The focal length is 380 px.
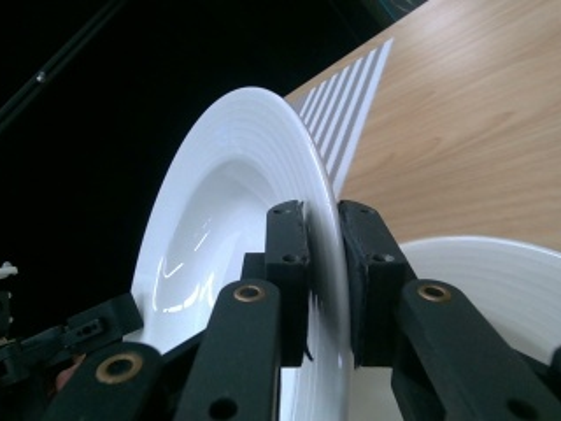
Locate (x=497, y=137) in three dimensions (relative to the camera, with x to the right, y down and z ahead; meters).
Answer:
(0.136, -0.046, 0.235)

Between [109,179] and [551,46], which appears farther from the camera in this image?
[109,179]

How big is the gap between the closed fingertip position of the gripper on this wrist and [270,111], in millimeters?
62

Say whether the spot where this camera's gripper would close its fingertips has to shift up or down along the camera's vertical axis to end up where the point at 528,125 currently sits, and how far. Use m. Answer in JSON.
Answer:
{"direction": "up", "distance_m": 0.057}

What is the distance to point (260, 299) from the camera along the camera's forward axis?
0.069m

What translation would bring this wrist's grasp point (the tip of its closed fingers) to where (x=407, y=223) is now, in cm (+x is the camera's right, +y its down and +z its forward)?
(7.3, 0.2, 13.9)

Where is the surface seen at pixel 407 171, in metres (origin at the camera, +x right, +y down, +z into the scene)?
(0.096, -0.030, 0.284)

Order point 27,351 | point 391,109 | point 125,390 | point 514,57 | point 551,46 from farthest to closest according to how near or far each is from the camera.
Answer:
point 391,109
point 514,57
point 551,46
point 27,351
point 125,390

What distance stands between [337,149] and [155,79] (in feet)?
3.195

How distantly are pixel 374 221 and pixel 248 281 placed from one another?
3.5cm

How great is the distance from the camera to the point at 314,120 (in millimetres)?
487

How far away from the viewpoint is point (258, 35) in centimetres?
134.8

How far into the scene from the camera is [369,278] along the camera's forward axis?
7.3 cm

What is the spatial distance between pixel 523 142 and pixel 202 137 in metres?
0.184

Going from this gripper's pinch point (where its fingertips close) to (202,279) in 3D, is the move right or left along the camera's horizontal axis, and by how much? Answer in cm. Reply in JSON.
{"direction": "left", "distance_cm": 5.6}

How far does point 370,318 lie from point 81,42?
1238 millimetres

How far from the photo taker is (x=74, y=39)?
106.4 cm

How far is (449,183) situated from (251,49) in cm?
124.3

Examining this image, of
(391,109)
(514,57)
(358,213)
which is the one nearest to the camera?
(358,213)

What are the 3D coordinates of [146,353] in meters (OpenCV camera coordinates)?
(-0.020, 0.021, 0.057)

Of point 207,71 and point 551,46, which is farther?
point 207,71

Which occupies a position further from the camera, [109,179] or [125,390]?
[109,179]

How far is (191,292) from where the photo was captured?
0.222 m

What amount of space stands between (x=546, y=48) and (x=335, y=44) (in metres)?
1.350

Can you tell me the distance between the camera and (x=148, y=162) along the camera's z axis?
1186 millimetres

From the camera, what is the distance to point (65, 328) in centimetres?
22.4

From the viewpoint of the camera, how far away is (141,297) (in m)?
0.240
